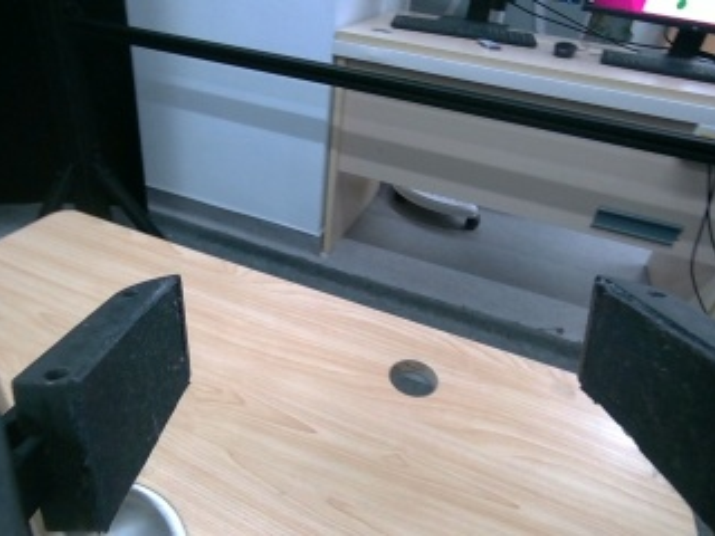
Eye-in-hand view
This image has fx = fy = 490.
Q1. How far are point (x=508, y=333) and point (x=83, y=132) from each other?
(A) 264 centimetres
(B) 75 centimetres
(C) 141 centimetres
(D) 497 centimetres
A1. C

Q2. What is the distance between the camera and point (x=83, y=132)?
(A) 70 centimetres
(B) 141 centimetres
A2. B

Q3. What's the front-to-back distance from point (x=436, y=438) to point (x=110, y=197), relative to the camera?
(A) 54 centimetres
(B) 109 centimetres
(C) 220 centimetres
A3. B

Q4. Can you tell how far point (x=570, y=204) is from the camera?
(A) 137 centimetres
(B) 69 centimetres
(C) 97 centimetres
(D) 49 centimetres
A4. A

